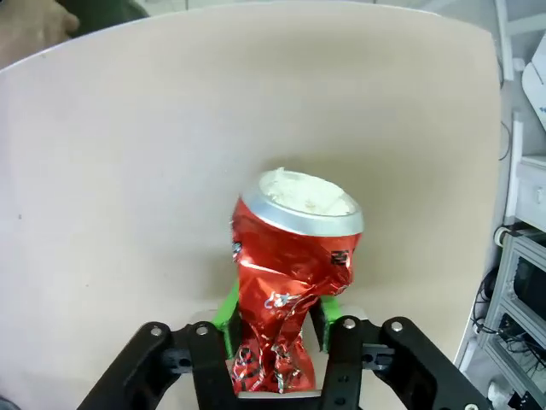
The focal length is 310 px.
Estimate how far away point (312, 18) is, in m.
0.13
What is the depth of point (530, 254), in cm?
90.5
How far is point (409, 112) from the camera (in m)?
0.14
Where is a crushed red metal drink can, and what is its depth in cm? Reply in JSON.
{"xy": [293, 252], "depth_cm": 10.9}
